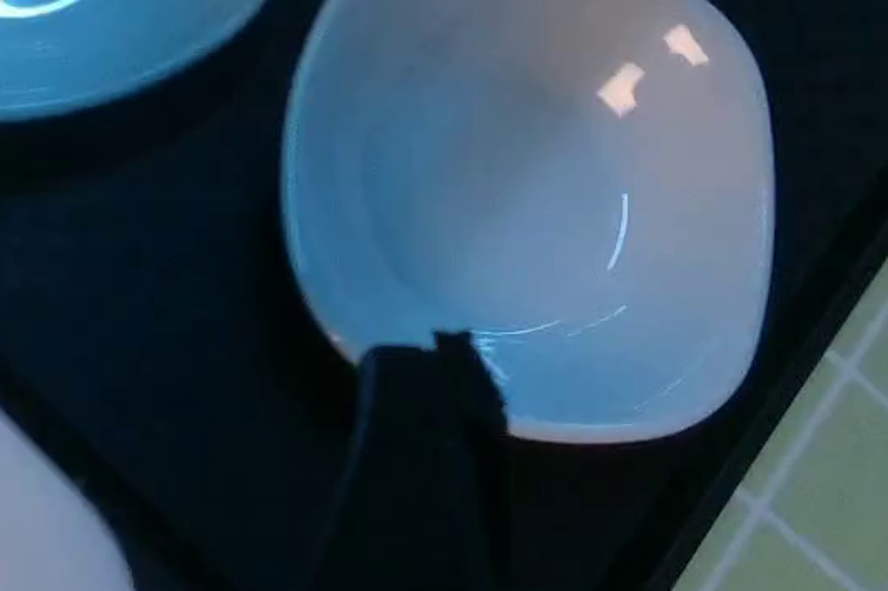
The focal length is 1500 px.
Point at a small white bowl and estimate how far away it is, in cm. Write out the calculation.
Pixel: (526, 114)
Edges: (284, 148), (772, 223)
Apparent size = sqrt((772 - 284)^2 + (223 - 148)^2) = 494 px
True size: about 12.7 cm
Distance from the camera = focal length * true size / apparent size = 1500 * 12.7 / 494 = 38.6 cm
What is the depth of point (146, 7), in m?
0.377
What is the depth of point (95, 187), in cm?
37.3
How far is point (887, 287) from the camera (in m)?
0.416
